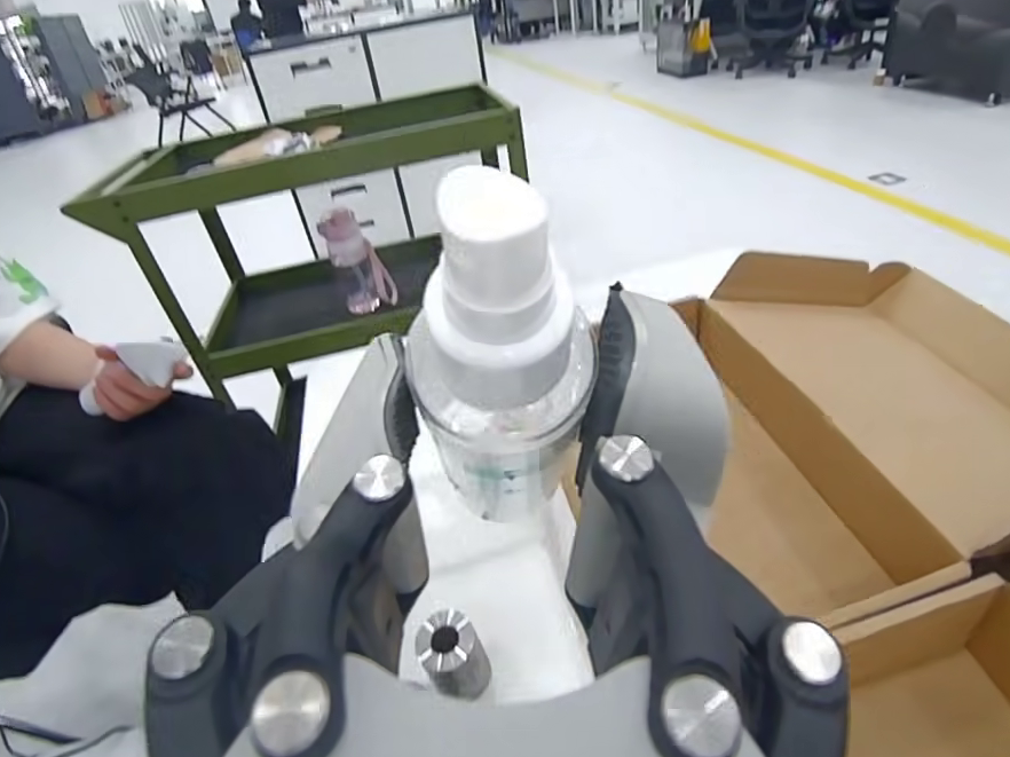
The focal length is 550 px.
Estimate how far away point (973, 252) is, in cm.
165.8
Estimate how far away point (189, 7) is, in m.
4.876
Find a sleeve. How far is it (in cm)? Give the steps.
Location: (451, 654)
Edges: (423, 671), (481, 642)
Size in pixels = sqrt((481 - 423)^2 + (671 - 642)^2) = 65 px
True size: about 3.7 cm
Distance = focal length * true size / size in pixels = 550 * 3.7 / 65 = 31.3 cm
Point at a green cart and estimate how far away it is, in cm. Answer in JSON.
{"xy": [310, 171], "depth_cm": 84.0}
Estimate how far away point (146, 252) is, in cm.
82.4
